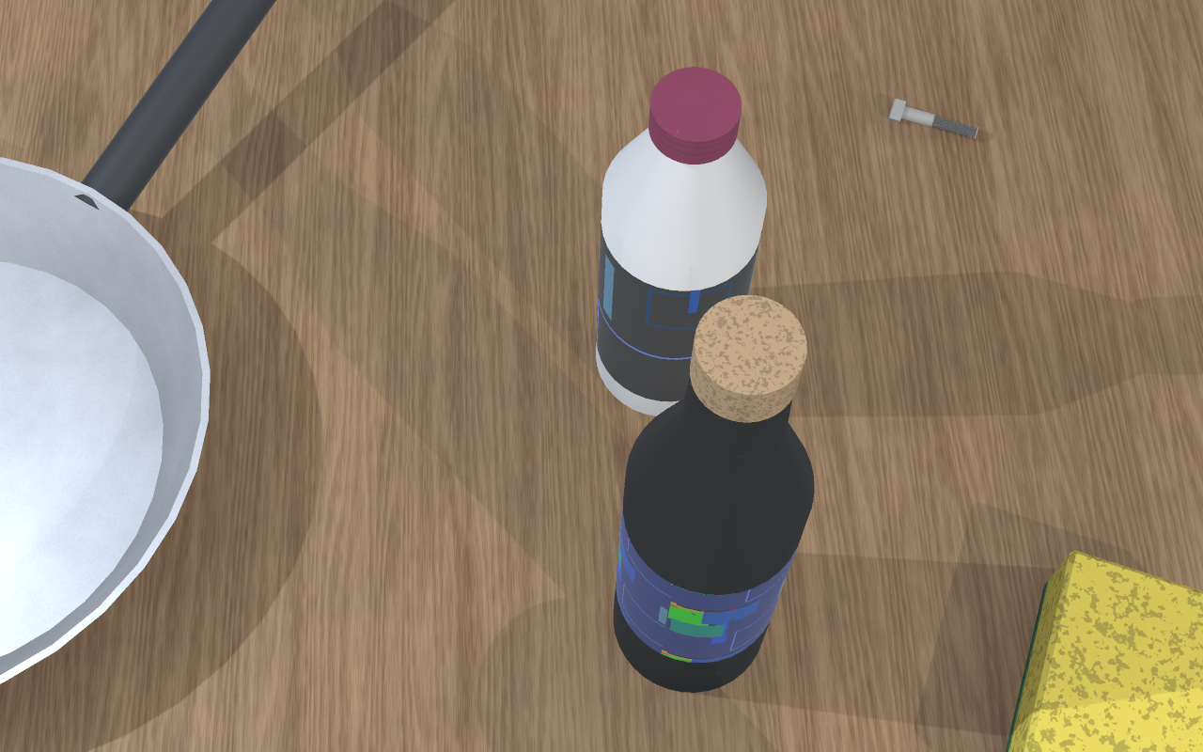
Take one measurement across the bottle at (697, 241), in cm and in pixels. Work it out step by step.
Actual size: about 5.6 cm
Edges: (601, 237), (757, 245)
Size in pixels = sqrt((757 - 601)^2 + (245 - 237)^2) = 156 px
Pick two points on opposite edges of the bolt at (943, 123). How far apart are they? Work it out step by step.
Actual size: about 4.0 cm
Edges: (892, 108), (977, 133)
Size in pixels = sqrt((977 - 892)^2 + (133 - 108)^2) = 89 px
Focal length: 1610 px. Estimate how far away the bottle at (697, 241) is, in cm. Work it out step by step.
Depth = focal length * actual size / size in pixels = 1610 * 5.6 / 156 = 57.8 cm
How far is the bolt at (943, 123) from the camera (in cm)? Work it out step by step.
Depth = focal length * actual size / size in pixels = 1610 * 4.0 / 89 = 72.4 cm
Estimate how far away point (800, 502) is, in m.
0.496
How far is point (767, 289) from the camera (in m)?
0.701
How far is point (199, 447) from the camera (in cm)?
61.3
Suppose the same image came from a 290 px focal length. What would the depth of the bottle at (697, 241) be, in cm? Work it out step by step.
Depth = focal length * actual size / size in pixels = 290 * 5.6 / 156 = 10.4 cm
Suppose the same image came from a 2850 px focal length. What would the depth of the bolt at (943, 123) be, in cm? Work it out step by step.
Depth = focal length * actual size / size in pixels = 2850 * 4.0 / 89 = 128.1 cm
